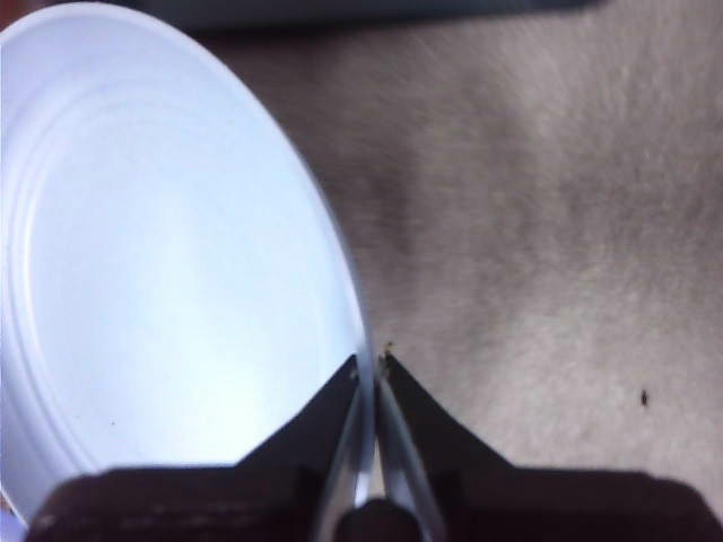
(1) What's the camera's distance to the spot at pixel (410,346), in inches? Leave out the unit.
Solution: 7.9
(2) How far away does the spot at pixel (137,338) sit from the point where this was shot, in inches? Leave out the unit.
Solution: 7.3
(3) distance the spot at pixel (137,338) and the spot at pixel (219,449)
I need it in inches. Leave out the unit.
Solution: 2.0
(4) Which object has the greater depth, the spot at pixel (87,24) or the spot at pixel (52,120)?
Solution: spot at pixel (52,120)
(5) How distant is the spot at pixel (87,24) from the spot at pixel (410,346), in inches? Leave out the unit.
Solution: 5.9
